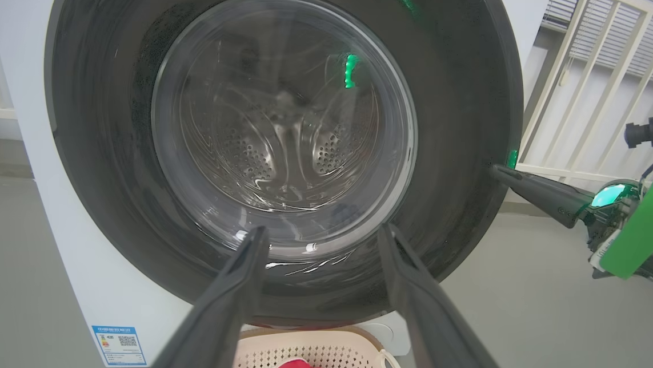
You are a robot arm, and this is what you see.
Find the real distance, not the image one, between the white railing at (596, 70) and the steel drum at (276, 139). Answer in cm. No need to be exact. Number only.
184
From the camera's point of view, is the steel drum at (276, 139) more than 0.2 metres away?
yes
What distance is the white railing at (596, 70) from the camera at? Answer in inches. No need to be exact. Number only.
54
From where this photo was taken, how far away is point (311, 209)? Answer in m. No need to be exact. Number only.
0.43
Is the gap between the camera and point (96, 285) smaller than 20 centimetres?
no
